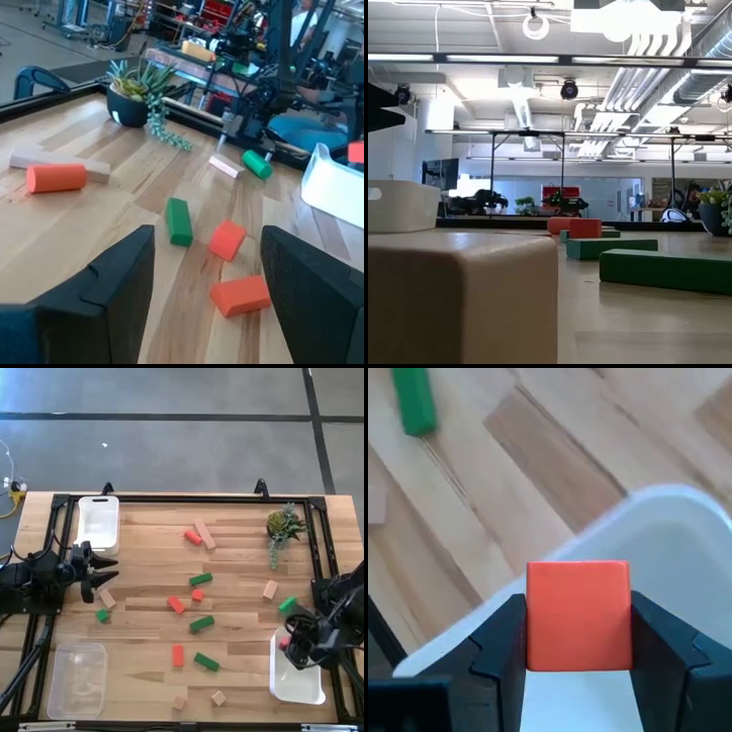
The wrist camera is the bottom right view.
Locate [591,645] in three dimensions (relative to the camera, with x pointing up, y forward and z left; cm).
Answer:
(-2.6, 9.4, -1.1)

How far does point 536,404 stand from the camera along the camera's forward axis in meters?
0.235

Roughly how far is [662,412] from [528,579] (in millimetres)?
163

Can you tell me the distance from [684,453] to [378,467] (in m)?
0.245

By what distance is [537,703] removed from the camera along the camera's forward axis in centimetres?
25.2

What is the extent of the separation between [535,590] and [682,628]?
0.127 ft

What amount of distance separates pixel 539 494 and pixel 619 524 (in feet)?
0.355

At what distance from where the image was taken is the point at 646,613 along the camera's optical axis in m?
0.089

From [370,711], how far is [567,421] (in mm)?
220

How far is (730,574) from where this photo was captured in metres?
0.198

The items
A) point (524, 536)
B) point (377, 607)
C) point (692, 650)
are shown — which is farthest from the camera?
point (377, 607)

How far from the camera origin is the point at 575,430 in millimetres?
227

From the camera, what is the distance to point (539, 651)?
0.093 metres

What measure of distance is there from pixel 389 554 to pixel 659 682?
0.276m

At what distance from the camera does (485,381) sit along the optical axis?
0.247m

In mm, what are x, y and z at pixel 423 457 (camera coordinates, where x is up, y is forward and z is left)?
(76, 272, 103)

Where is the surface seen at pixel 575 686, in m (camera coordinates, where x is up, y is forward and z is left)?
(-0.097, 0.241, -0.018)

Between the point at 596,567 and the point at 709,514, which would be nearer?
the point at 596,567

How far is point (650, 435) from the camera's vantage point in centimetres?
21.0

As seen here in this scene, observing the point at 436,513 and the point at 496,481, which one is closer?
the point at 496,481

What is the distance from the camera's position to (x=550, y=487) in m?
0.236

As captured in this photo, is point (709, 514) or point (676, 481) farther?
point (676, 481)

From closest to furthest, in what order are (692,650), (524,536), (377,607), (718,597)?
(692,650) → (718,597) → (524,536) → (377,607)
